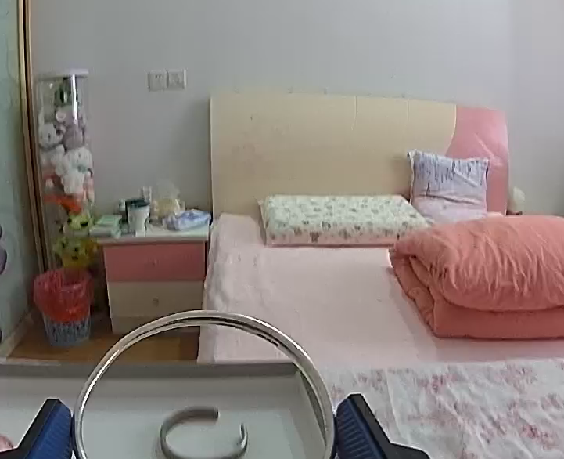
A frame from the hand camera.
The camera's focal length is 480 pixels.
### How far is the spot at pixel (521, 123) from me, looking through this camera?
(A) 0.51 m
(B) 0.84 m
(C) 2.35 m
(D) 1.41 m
(C)

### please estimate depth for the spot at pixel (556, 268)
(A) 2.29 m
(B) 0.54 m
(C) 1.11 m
(C)

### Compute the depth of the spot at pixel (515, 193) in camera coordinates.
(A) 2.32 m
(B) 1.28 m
(A)

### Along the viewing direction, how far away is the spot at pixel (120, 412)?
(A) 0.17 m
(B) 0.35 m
(B)

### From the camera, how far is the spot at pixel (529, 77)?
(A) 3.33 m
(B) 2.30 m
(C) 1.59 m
(B)

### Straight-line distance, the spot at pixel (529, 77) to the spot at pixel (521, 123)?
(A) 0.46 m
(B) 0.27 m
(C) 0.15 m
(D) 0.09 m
(B)

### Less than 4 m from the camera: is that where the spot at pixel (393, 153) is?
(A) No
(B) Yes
(B)

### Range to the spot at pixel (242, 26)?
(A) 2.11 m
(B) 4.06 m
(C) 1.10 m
(A)

